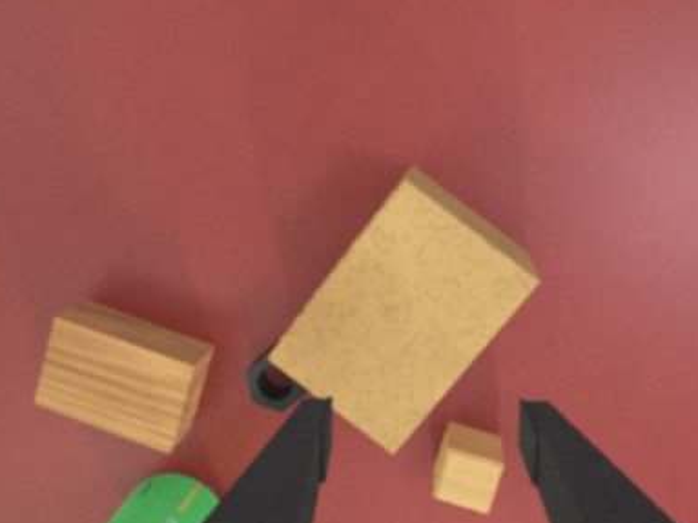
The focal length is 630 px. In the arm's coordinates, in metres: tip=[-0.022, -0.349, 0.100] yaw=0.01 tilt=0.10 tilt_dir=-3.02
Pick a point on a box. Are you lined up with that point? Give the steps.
Box: at (405, 310)
Where the gripper would land: (434, 327)
Error right in the image ≈ -0.012 m
Error up in the image ≈ 0.006 m
Image right, in the arm's axes = (cos(yaw), sin(yaw)) = (cos(0.01), sin(0.01)) = (1.000, 0.010)
Image up, in the arm's axes = (-sin(yaw), cos(yaw)) = (-0.010, 1.000)
Move = error right × image right + error up × image up = -0.012 × (1.000, 0.010) + 0.006 × (-0.010, 1.000) = (-0.012, 0.006) m
Target = tip + move = (-0.022, -0.349) + (-0.012, 0.006) = (-0.034, -0.343) m
Length of the move = √((-0.012)² + 0.006²) = 0.013 m
Lined up (within 0.02 m)? 0.013 < 0.02, so yes
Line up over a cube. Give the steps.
Cube: at (469, 467)
Where the gripper would land: (434, 327)
Error right in the image ≈ 0.015 m
Error up in the image ≈ -0.070 m
Image right, in the arm's axes = (cos(yaw), sin(yaw)) = (cos(0.01), sin(0.01)) = (1.000, 0.010)
Image up, in the arm's axes = (-sin(yaw), cos(yaw)) = (-0.010, 1.000)
Move = error right × image right + error up × image up = 0.015 × (1.000, 0.010) + (-0.070) × (-0.010, 1.000) = (0.016, -0.070) m
Target = tip + move = (-0.022, -0.349) + (0.016, -0.070) = (-0.006, -0.419) m
Length of the move = √(0.016² + (-0.070)²) = 0.072 m
Lined up before moving (within 0.02 m)? 0.072 ≥ 0.02, so no
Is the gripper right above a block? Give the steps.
Block: at (123, 374)
Where the gripper would land: (434, 327)
Error right in the image ≈ -0.141 m
Error up in the image ≈ -0.038 m
Image right, in the arm's axes = (cos(yaw), sin(yaw)) = (cos(0.01), sin(0.01)) = (1.000, 0.010)
Image up, in the arm's axes = (-sin(yaw), cos(yaw)) = (-0.010, 1.000)
Move = error right × image right + error up × image up = -0.141 × (1.000, 0.010) + (-0.038) × (-0.010, 1.000) = (-0.141, -0.039) m
Target = tip + move = (-0.022, -0.349) + (-0.141, -0.039) = (-0.163, -0.388) m
Length of the move = √((-0.141)² + (-0.039)²) = 0.146 m
Lined up (within 0.02 m)? 0.146 ≥ 0.02, so no
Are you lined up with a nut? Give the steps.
Nut: at (268, 389)
Where the gripper would land: (434, 327)
Error right in the image ≈ -0.079 m
Error up in the image ≈ -0.049 m
Image right, in the arm's axes = (cos(yaw), sin(yaw)) = (cos(0.01), sin(0.01)) = (1.000, 0.010)
Image up, in the arm's axes = (-sin(yaw), cos(yaw)) = (-0.010, 1.000)
Move = error right × image right + error up × image up = -0.079 × (1.000, 0.010) + (-0.049) × (-0.010, 1.000) = (-0.079, -0.050) m
Target = tip + move = (-0.022, -0.349) + (-0.079, -0.050) = (-0.101, -0.399) m
Length of the move = √((-0.079)² + (-0.050)²) = 0.093 m
Lined up (within 0.02 m)? 0.093 ≥ 0.02, so no
